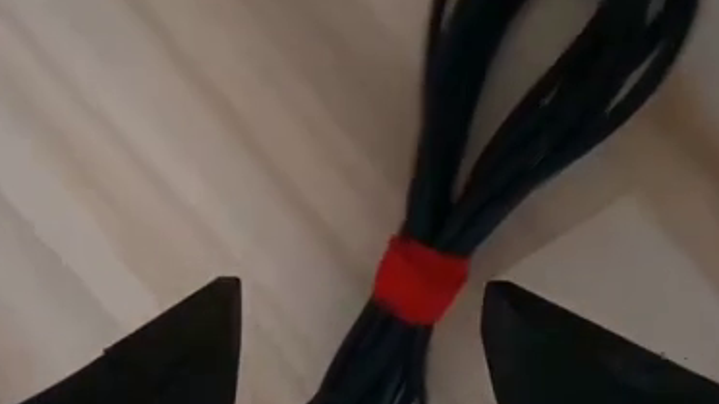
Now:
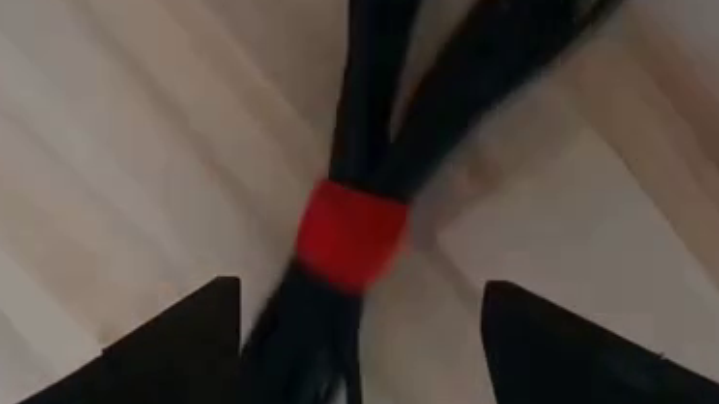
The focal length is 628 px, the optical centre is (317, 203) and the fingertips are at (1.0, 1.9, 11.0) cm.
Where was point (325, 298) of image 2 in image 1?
[396, 332]
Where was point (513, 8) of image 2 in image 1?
[558, 93]
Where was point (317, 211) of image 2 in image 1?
[391, 260]
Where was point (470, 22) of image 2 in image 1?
[527, 107]
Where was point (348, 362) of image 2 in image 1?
[416, 386]
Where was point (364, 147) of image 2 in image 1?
[431, 207]
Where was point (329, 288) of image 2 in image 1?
[400, 324]
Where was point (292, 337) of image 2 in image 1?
[374, 363]
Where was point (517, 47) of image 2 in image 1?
[564, 128]
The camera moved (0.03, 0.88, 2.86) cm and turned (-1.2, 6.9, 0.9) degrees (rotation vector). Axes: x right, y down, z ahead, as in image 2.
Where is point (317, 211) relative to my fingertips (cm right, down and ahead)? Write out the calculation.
Same point in image 1: (391, 260)
Lens distortion: small
With the camera's turn undone = (391, 260) rotated by (1.2, -6.9, -0.9) degrees = (316, 246)
Shift in y = 246 - 211 = 35 px
Pixels from centre = 246 - 203 = 43 px
Depth = (focal length × move down - pixels from centre × move ahead) / shift = (628 × 0.88 - 43 × 2.86) / 35 = (552.64 - 122.98) / 35 = 429.66 / 35 = 12.3 cm
Right of the camera = (x - centre x) × depth / focal length = (317 - 317) × 12.3 / 628 = 0.0 cm
Down from the camera = (y - centre y) × depth / focal length = (211 - 203) × 12.3 / 628 = 0.2 cm
From the fingertips = (right, down, depth) - fingertips = (0.0, 0.2, 12.3) - (1.0, 1.9, 11.0) = (-1.0, -1.7, 1.3) cm
Between the fingers? no
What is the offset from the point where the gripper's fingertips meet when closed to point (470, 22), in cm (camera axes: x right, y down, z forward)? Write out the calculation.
Same point in image 1: (527, 107)
Lens distortion: small
With the camera's turn undone = (527, 107) rotated by (1.2, -6.9, -0.9) degrees = (445, 94)
Shift in y = 94 - 22 = 72 px
Pixels from centre = 94 - 203 = -109 px
Depth = (focal length × move down - pixels from centre × move ahead) / shift = (628 × 0.88 - (-109) × 2.86) / 72 = (552.64 - (-311.74)) / 72 = 864.38 / 72 = 12.0 cm
Right of the camera = (x - centre x) × depth / focal length = (470 - 317) × 12.0 / 628 = 2.9 cm
Down from the camera = (y - centre y) × depth / focal length = (22 - 203) × 12.0 / 628 = -3.5 cm
From the fingertips = (right, down, depth) - fingertips = (2.9, -3.5, 12.0) - (1.0, 1.9, 11.0) = (1.9, -5.4, 1.0) cm
Between the fingers? no
